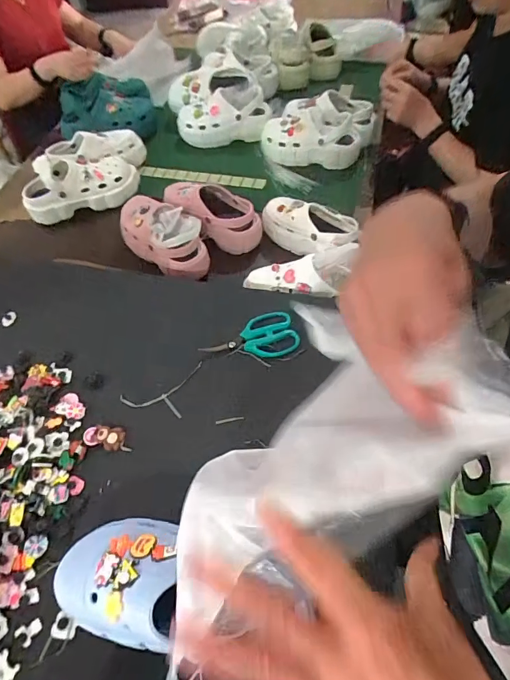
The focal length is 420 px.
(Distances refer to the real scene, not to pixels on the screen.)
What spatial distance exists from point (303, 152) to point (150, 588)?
100.6cm

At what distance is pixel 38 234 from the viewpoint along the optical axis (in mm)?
1070

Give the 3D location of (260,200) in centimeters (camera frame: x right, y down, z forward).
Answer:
(1.6, -36.4, 109.1)

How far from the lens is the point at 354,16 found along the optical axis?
1.413 meters

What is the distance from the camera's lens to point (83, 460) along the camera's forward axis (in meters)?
0.562

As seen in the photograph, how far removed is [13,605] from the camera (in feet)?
1.538

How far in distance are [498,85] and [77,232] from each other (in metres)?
1.071

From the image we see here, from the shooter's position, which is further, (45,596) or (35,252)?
(35,252)

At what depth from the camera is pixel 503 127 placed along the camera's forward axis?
3.362 ft

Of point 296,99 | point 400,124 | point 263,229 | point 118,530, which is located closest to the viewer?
point 118,530

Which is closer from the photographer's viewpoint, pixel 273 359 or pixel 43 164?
pixel 273 359

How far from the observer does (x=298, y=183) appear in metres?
1.049

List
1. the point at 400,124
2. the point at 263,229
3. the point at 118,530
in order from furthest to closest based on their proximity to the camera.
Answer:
the point at 400,124 → the point at 263,229 → the point at 118,530

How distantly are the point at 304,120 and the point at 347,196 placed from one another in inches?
8.72

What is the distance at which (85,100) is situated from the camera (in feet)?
3.902

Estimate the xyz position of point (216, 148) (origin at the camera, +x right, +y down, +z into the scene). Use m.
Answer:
(-0.112, -0.558, 1.213)

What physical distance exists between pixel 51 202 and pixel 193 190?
367 mm

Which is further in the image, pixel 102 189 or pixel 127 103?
pixel 127 103

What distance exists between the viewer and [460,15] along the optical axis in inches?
52.48

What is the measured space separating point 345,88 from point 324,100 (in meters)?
0.265

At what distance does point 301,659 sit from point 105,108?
1.359m

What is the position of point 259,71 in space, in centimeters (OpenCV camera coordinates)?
(1.4, -82.3, 127.7)

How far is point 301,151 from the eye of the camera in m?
1.066
